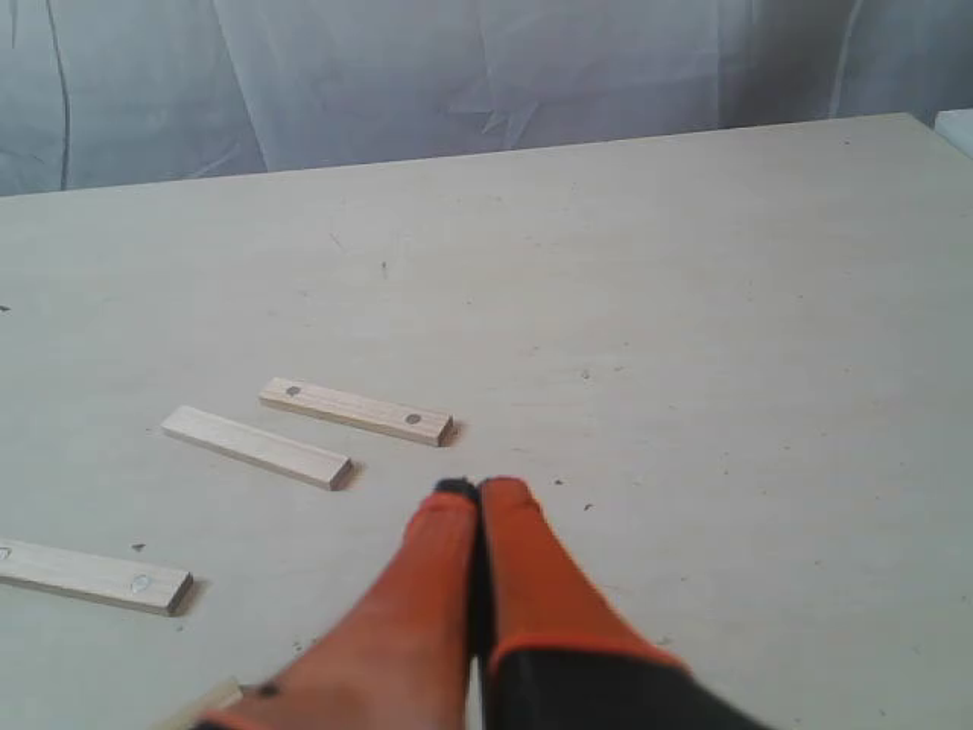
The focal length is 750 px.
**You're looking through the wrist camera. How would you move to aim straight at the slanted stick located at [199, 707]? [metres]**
0.102 m left; 0.152 m down.

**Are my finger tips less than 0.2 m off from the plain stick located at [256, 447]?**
No.

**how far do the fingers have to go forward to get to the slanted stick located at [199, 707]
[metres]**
0.110 m.

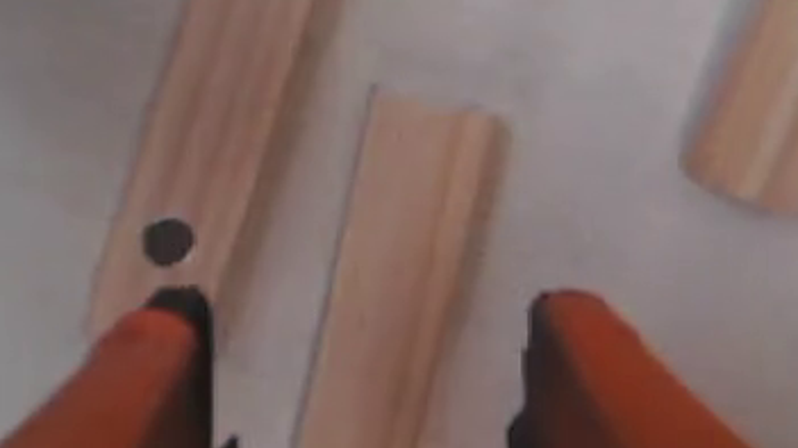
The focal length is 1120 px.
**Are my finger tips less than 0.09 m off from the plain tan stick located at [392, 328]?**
Yes.

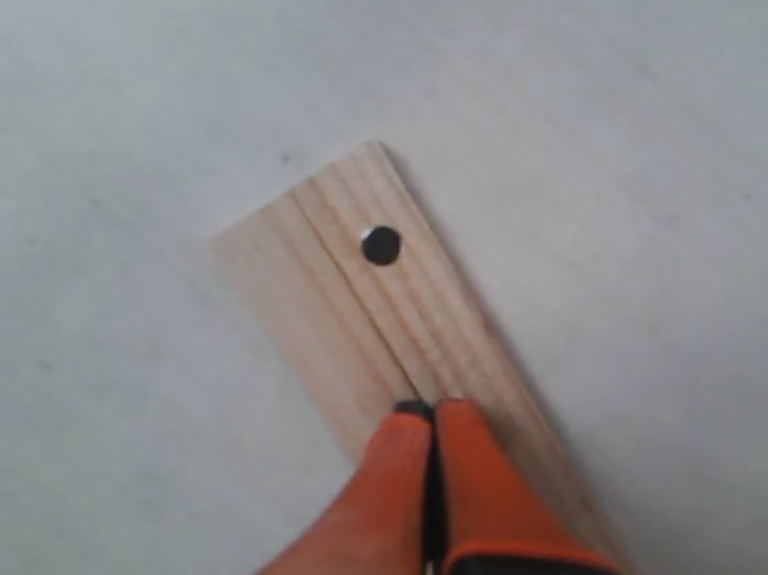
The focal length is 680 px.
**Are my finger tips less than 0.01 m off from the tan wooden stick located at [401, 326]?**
No.

